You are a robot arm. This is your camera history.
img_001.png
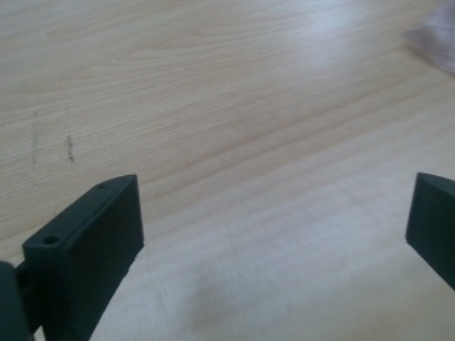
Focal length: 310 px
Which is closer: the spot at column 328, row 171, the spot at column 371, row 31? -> The spot at column 328, row 171
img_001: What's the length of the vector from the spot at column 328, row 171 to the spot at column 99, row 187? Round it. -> 4 inches
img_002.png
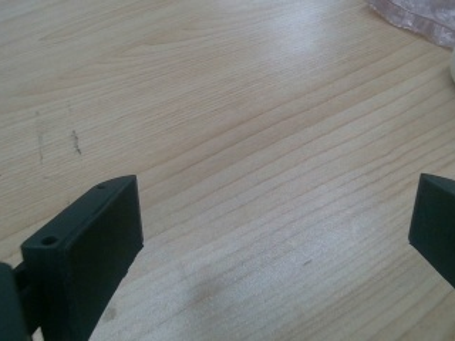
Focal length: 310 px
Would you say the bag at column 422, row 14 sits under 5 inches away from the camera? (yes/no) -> No
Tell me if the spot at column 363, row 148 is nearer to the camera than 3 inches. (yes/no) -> No
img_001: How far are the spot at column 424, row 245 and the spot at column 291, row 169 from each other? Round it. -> 3 inches
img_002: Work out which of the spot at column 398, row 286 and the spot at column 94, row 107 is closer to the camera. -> The spot at column 398, row 286
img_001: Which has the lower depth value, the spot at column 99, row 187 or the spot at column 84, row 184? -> The spot at column 99, row 187
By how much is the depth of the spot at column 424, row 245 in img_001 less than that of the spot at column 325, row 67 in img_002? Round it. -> 4 inches
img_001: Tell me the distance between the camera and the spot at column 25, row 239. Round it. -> 6 inches
